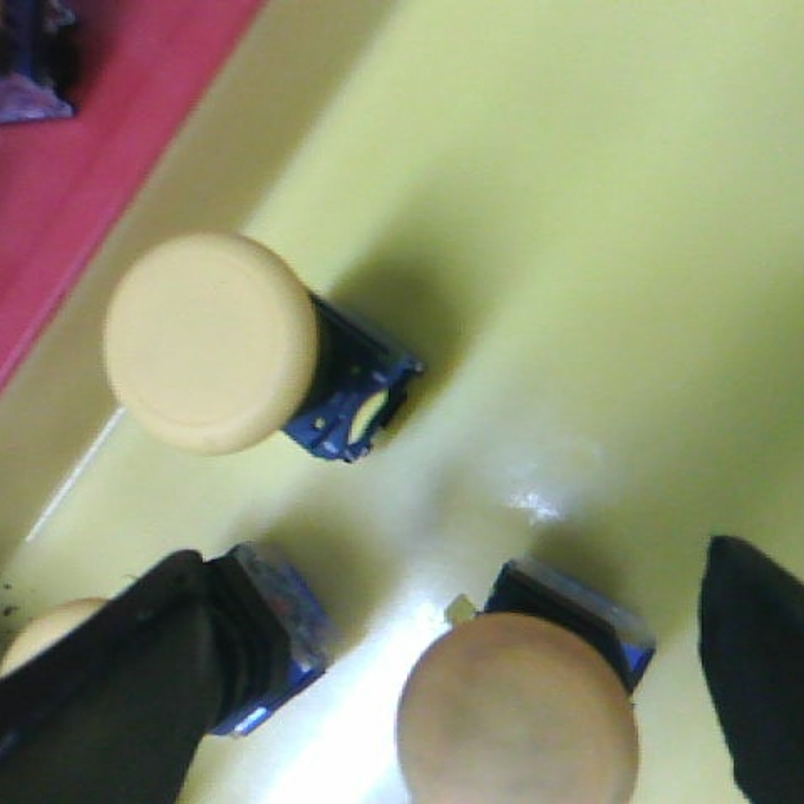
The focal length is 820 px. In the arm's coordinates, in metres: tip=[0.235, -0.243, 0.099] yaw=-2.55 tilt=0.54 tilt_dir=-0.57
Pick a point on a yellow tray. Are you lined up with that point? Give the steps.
Yellow tray: at (675, 238)
Going straight down, the gripper lands at: (538, 570)
Gap right in the image: about 0.032 m
Gap up in the image: about 0.076 m
Image right, in the arm's axes = (cos(yaw), sin(yaw)) = (cos(-2.55), sin(-2.55)) = (-0.830, -0.558)
Image up, in the arm's axes = (-sin(yaw), cos(yaw)) = (0.558, -0.830)
Move = gap right * image right + gap up * image up = 0.032 * (-0.830, -0.558) + 0.076 * (0.558, -0.830) = (0.016, -0.081) m
Target = tip + move = (0.235, -0.243) + (0.016, -0.081) = (0.251, -0.324) m
Distance to move = sqrt(0.016^2 + (-0.081)^2) = 0.083 m
Lined up (within 0.02 m)? 0.083 >= 0.02, so no
